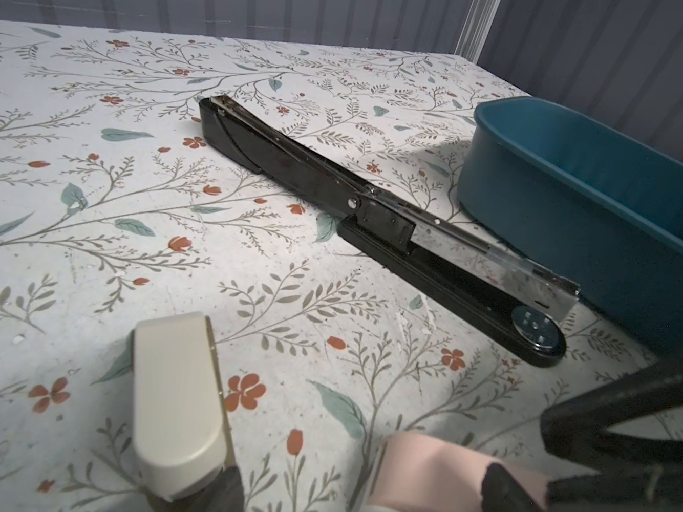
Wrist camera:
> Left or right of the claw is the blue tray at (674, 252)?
right
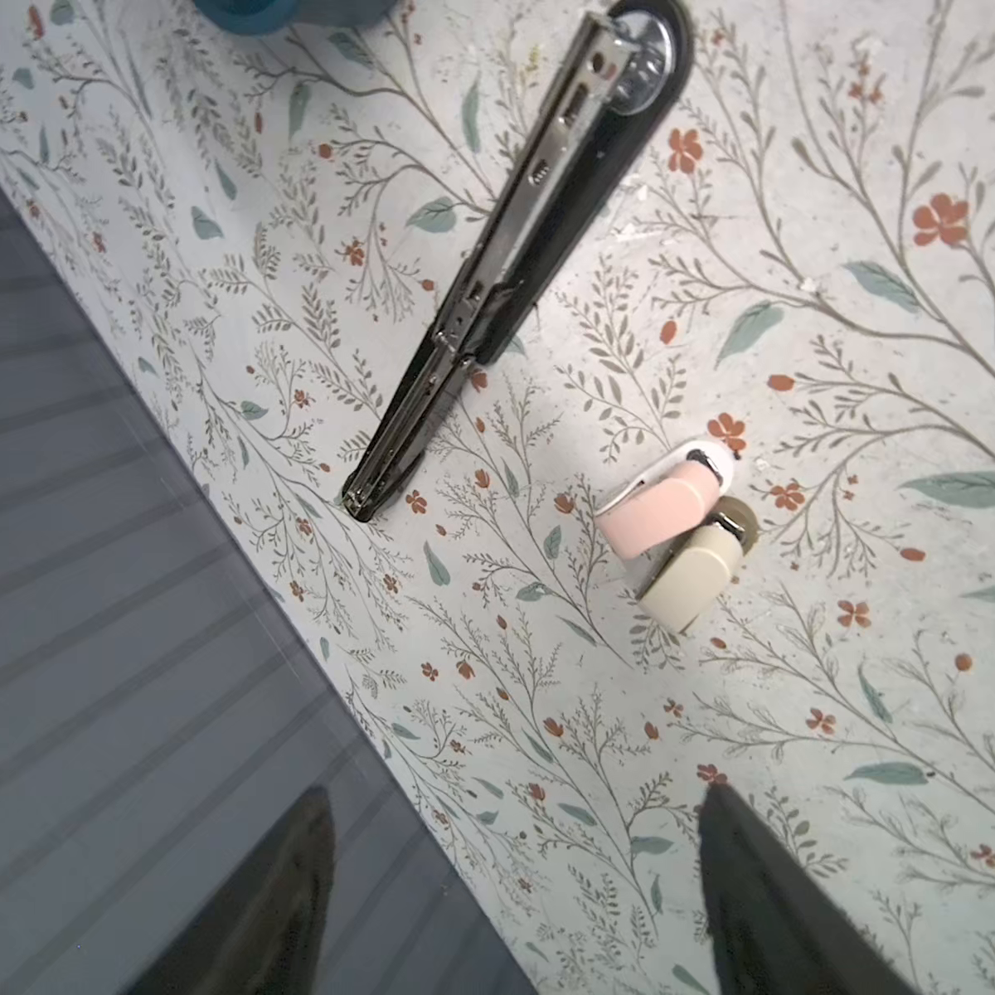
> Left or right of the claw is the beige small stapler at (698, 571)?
right
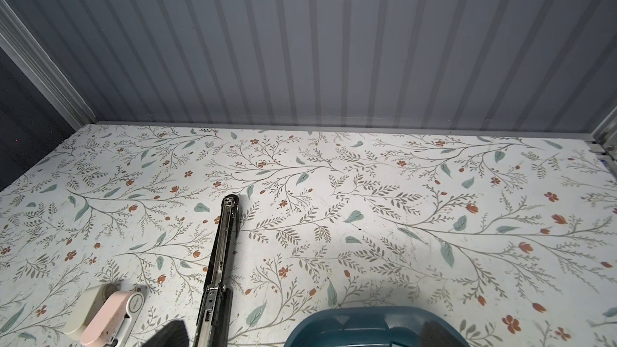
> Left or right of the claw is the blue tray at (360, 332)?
right
